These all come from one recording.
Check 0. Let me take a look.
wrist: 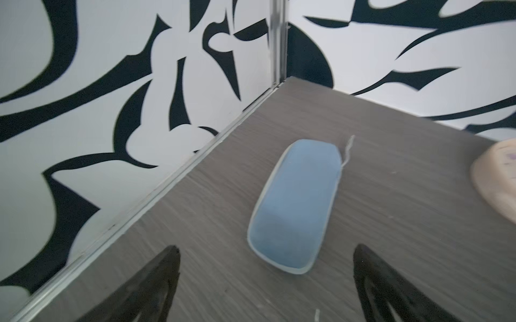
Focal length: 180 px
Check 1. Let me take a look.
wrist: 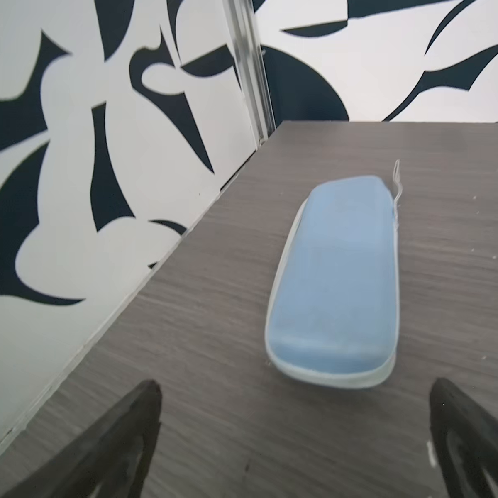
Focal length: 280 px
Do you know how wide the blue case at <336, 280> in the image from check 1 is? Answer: I'd estimate 0.080 m.
